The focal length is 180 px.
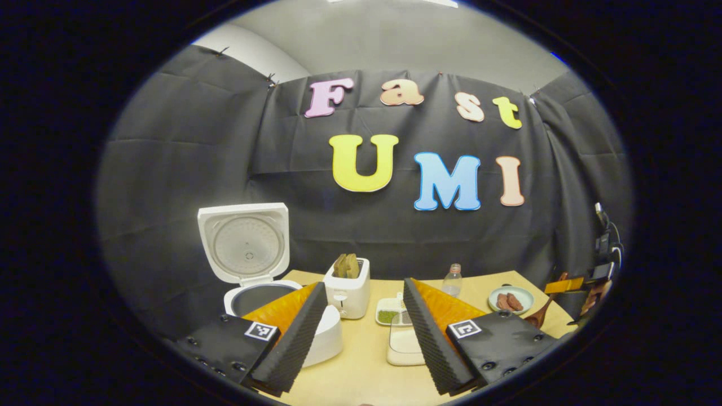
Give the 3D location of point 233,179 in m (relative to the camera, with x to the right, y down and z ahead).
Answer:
(-0.745, -0.181, 0.834)

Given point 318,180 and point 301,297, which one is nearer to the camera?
point 301,297

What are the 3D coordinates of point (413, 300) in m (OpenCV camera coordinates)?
(0.036, 0.075, 0.107)

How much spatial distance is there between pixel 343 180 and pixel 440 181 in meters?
0.49

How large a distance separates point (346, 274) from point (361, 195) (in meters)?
0.46

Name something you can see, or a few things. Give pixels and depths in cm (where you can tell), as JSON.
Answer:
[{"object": "small divided dish", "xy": [390, 312], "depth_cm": 54.0}, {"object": "rice cooker", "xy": [256, 296], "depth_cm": 41.0}, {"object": "rice tray", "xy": [403, 343]}]

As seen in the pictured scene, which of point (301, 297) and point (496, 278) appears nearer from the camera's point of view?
point (301, 297)

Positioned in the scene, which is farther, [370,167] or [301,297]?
[370,167]

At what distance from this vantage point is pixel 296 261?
94.5 cm

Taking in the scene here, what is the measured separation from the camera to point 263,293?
0.43 m

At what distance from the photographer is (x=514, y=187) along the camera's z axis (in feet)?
2.48

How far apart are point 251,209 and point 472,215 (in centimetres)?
95.0

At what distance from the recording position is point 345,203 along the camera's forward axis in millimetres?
906

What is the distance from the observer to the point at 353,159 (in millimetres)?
892

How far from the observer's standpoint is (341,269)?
58.7cm

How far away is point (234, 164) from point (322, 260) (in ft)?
2.67

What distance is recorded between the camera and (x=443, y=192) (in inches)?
32.96

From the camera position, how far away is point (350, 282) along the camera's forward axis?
1.685 ft
